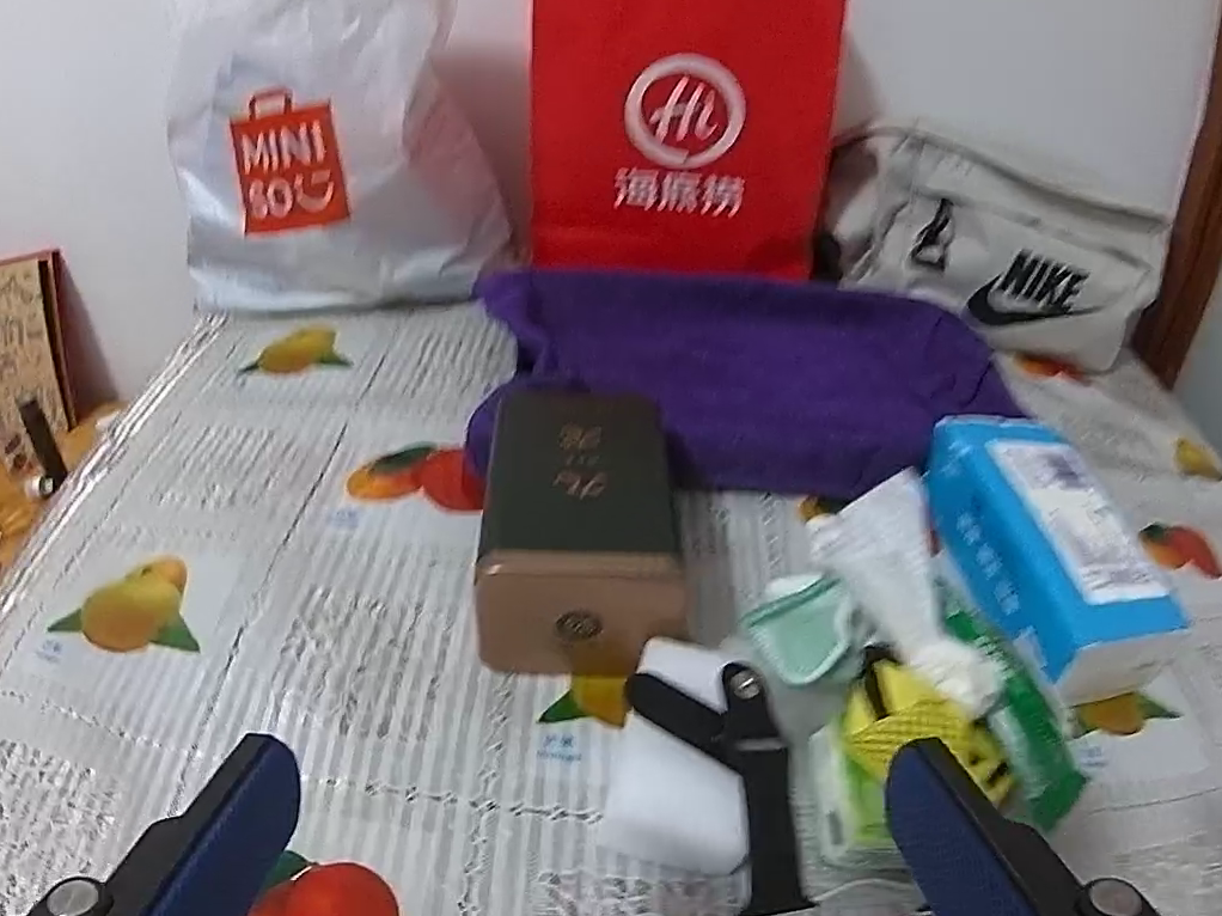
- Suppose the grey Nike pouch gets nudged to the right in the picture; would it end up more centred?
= no
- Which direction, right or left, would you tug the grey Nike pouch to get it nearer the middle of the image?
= left
